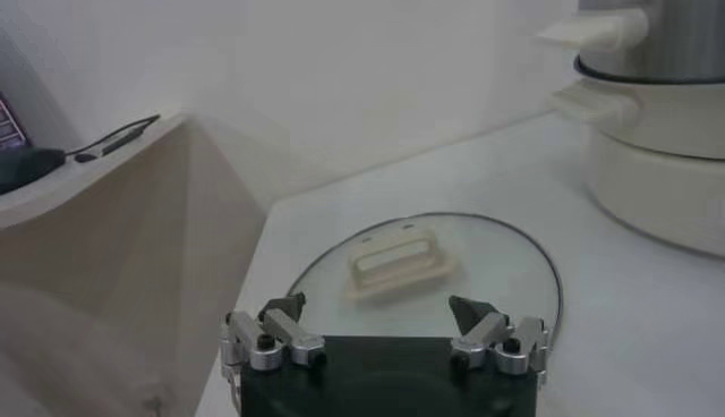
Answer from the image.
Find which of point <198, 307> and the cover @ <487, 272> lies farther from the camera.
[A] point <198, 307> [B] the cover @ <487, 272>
A
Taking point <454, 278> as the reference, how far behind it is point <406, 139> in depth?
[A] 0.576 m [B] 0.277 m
B
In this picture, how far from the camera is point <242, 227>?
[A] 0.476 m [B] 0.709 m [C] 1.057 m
B
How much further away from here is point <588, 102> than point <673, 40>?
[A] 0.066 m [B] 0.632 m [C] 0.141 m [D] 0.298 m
A
